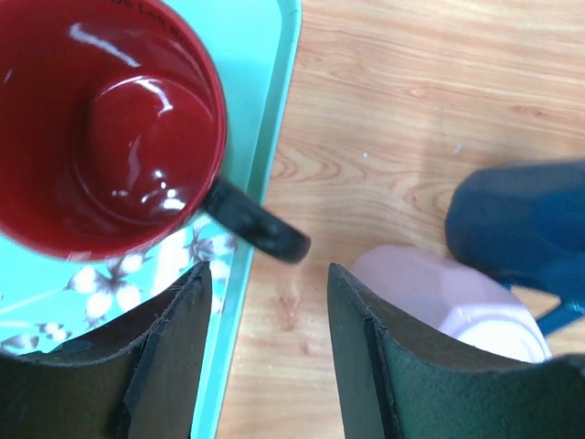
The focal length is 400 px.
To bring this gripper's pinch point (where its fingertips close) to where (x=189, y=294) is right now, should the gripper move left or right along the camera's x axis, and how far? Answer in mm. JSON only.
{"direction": "left", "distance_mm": 19}

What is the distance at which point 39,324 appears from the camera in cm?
24.8

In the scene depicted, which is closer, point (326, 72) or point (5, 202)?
point (5, 202)

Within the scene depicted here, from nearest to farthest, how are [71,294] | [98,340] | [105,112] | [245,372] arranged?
1. [98,340]
2. [105,112]
3. [71,294]
4. [245,372]

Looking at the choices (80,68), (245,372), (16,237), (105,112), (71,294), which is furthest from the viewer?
(245,372)

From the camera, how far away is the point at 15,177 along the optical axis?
0.16 m

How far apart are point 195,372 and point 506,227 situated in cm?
18.3

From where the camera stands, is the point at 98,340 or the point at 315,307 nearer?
the point at 98,340

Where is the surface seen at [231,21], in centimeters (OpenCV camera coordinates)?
(-3.9, -12.7, 25.2)

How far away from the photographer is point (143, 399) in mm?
67

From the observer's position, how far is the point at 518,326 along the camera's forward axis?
17.1 centimetres

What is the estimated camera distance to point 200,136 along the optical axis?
23.8cm

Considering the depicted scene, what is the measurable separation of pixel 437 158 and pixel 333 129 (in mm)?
75

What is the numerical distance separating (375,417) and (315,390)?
0.21 m

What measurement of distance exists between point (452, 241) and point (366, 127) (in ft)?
0.32

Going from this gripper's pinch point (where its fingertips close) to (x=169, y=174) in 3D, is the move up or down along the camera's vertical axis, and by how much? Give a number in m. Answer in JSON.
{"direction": "up", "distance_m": 0.047}

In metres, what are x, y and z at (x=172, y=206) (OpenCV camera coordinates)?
(-0.074, -0.008, 0.241)

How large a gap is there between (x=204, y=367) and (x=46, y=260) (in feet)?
0.41

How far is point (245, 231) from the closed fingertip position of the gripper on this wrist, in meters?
0.02

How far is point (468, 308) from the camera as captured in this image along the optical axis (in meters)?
0.17

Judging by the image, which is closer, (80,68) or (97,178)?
(80,68)

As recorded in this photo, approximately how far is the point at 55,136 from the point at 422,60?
0.761 feet

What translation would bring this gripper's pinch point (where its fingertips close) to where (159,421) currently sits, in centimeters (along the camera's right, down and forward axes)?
(-1.8, 2.2, -7.2)

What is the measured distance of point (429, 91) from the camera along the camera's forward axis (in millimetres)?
273

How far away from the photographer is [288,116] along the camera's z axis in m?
0.26

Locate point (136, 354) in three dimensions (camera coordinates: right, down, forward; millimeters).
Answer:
(-27, 24, 67)

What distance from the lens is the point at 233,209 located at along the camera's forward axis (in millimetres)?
161
